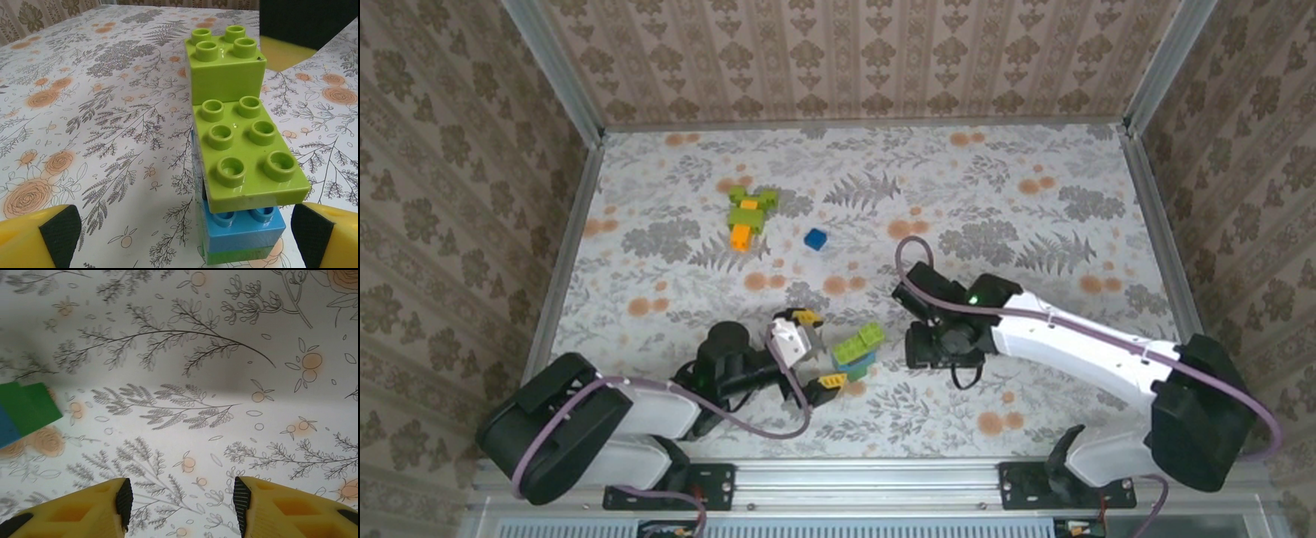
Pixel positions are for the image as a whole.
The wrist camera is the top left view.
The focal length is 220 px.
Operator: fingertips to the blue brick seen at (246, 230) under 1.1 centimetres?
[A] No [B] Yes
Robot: A
